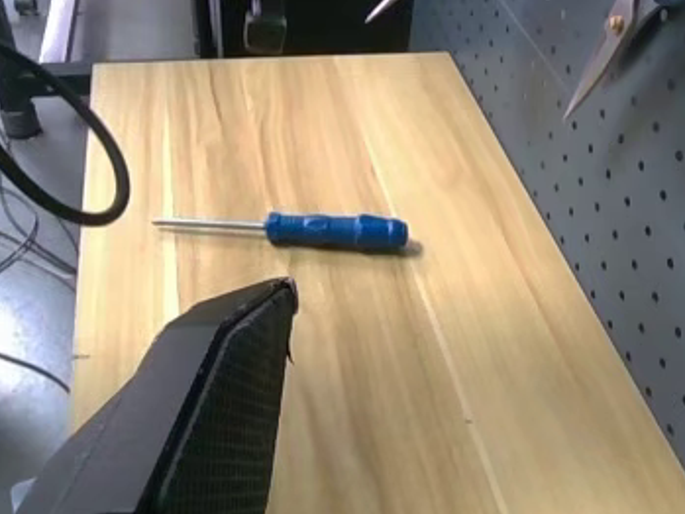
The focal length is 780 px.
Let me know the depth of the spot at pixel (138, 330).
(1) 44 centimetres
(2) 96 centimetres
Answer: (1)
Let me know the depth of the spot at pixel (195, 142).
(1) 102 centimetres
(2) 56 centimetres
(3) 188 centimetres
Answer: (2)
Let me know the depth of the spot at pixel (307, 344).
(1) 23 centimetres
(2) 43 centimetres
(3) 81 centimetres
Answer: (2)
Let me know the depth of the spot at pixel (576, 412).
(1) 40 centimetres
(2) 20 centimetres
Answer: (1)
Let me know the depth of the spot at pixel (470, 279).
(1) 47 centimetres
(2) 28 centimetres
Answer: (1)
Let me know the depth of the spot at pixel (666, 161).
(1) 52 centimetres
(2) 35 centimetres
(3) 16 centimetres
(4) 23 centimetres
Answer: (2)
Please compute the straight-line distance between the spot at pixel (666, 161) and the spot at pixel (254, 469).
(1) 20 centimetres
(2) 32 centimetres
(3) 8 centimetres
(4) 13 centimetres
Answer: (2)
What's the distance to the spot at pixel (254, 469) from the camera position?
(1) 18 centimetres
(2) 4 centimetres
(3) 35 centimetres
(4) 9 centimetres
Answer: (4)
